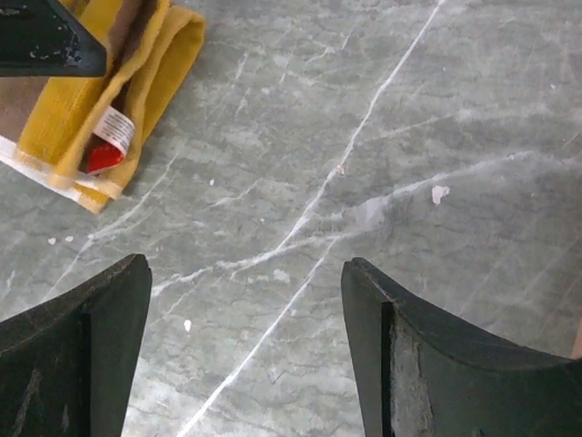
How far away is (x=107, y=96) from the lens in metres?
0.235

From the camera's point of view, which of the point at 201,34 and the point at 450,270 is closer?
the point at 450,270

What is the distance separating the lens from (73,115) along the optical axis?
0.767ft

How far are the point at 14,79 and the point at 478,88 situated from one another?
25.6cm

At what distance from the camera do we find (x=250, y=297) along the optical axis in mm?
244

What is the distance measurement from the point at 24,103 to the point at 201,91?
10.2cm

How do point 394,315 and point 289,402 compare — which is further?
point 289,402

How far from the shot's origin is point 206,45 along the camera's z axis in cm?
27.3

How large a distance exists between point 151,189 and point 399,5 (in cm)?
16.6

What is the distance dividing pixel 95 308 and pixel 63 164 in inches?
6.23

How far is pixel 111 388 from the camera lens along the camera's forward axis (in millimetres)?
110

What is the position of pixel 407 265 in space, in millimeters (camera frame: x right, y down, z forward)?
(55, 22, 236)

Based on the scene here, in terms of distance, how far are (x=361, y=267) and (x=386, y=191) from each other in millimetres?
122

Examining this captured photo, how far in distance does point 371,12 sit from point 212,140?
0.110 m

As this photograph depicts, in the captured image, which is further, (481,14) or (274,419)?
(481,14)

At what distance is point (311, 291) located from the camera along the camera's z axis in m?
0.241

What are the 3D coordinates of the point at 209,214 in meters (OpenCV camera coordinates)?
(-0.043, -0.002, 0.255)

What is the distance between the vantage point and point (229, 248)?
9.86 inches

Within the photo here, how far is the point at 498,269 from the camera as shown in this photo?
0.230 meters

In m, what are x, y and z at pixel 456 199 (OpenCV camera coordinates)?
(0.079, -0.009, 0.239)

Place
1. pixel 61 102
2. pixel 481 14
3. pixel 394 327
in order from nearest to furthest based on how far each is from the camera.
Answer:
pixel 394 327 < pixel 61 102 < pixel 481 14

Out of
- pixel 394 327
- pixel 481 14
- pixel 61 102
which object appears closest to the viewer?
pixel 394 327

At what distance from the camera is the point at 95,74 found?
20.5cm
